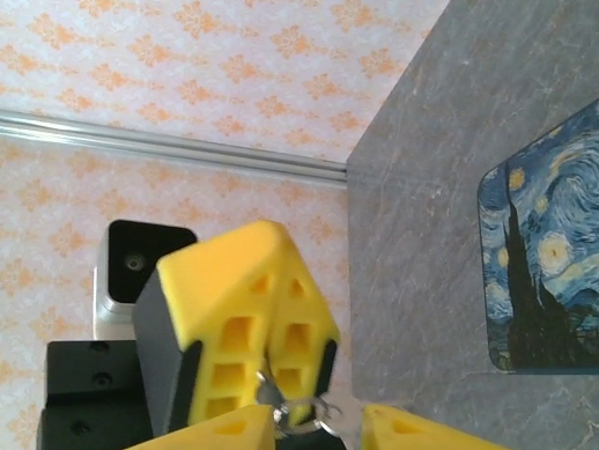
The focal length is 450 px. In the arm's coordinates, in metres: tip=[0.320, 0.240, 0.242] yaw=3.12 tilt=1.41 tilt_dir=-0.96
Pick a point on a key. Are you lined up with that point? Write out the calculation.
Key: pixel (294, 412)
Where the gripper would land, going straight down: right of the image
Gap right in the image ≈ -0.044 m
Gap up in the image ≈ 0.008 m
Image right, in the arm's axes = (cos(yaw), sin(yaw)) = (cos(3.12), sin(3.12)) = (-1.000, 0.022)
Image up, in the arm's axes = (-sin(yaw), cos(yaw)) = (-0.022, -1.000)
Move = gap right * image right + gap up * image up = -0.044 * (-1.000, 0.022) + 0.008 * (-0.022, -1.000) = (0.044, -0.009) m
New position = tip + move = (0.320, 0.240) + (0.044, -0.009) = (0.364, 0.231) m
Distance to move = sqrt(0.044^2 + (-0.009)^2) = 0.045 m
Lined up (within 0.02 m)? 0.045 >= 0.02, so no
